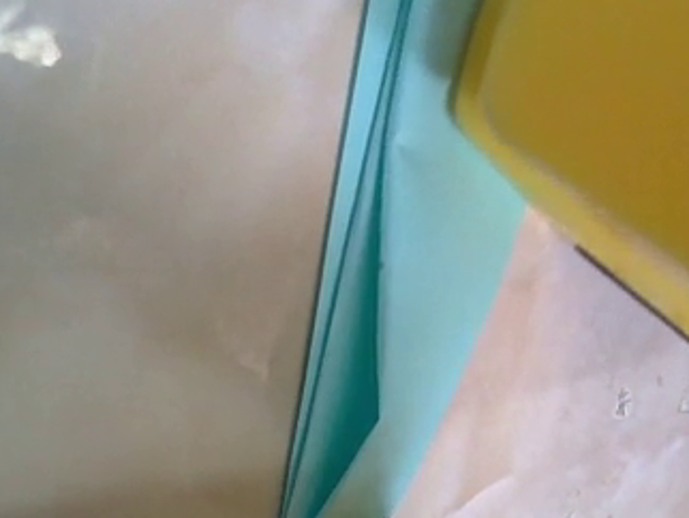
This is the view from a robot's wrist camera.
How far is pixel (401,454) from where the picture was taken? -> 0.093m
Depth of pixel (533,471) from the viewer? -> 0.124m
Say whether pixel (403,435) is located less than 0.06m from the camera that shot this. -> no
quick q: pixel (529,67) under 0.2m from the cam? -> yes
Compute the depth of pixel (653,138) in camera coordinates. -> 0.059m
Need depth of pixel (610,3) from the camera. -> 0.063m
How far is pixel (540,129) from me, looking through this camera? -> 0.067m
